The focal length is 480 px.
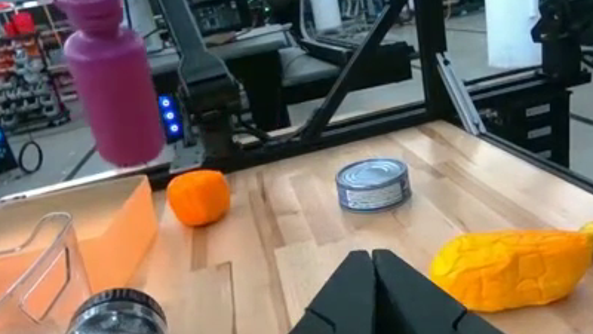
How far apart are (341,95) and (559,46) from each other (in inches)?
15.46

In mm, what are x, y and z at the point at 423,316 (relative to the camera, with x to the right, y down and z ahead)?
(19, 23, 71)

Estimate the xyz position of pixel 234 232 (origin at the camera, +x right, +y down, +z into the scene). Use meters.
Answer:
(-0.070, 0.076, 0.557)

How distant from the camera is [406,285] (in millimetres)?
84

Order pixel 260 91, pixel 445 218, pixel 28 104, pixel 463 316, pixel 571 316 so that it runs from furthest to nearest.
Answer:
1. pixel 28 104
2. pixel 260 91
3. pixel 445 218
4. pixel 571 316
5. pixel 463 316

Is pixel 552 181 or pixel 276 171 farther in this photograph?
pixel 276 171

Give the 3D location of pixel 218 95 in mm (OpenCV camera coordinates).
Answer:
(-113, -104, 721)

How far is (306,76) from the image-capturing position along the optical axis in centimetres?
108.1

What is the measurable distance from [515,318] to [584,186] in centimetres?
22.6

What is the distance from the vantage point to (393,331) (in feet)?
0.259

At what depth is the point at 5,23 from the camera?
15.308ft

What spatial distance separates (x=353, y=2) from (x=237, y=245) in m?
4.009

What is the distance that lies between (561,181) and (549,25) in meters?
0.424

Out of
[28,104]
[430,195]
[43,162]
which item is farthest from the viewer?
[28,104]

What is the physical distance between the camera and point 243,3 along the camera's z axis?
1172 millimetres

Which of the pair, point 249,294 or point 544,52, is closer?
point 249,294

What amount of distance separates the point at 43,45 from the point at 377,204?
16.752ft

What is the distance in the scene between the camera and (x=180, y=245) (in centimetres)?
55.3

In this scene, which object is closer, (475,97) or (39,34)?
(475,97)

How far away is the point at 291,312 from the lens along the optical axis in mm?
389

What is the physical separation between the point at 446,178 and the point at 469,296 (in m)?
0.257

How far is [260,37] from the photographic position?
115.0 cm

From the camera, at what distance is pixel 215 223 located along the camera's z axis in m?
0.590
